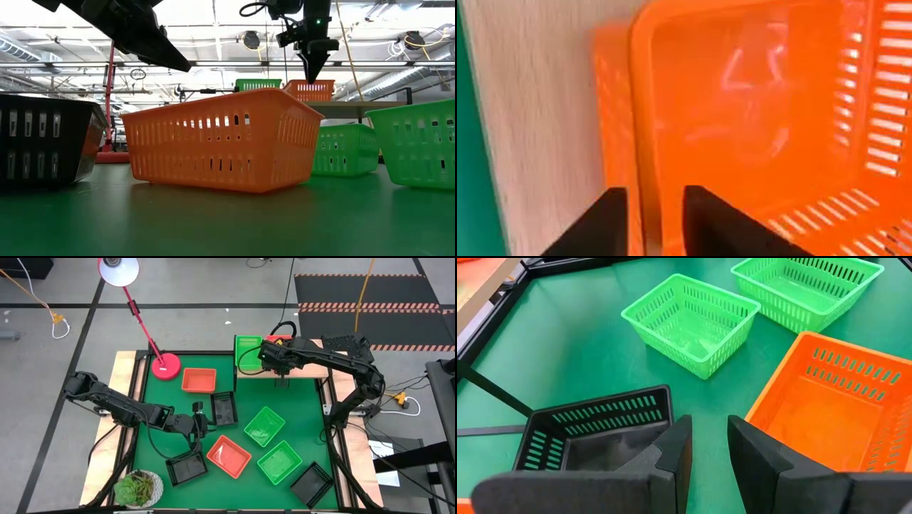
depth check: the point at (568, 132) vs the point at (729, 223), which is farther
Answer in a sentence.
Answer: Of the point at (568, 132) and the point at (729, 223), the more remote from the camera is the point at (568, 132).
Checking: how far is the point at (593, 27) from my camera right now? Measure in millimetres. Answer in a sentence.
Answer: From where the picture was taken, the point at (593, 27) is about 122 millimetres away.
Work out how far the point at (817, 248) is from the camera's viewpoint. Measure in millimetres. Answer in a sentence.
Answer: In this image, the depth of the point at (817, 248) is roughly 196 millimetres.
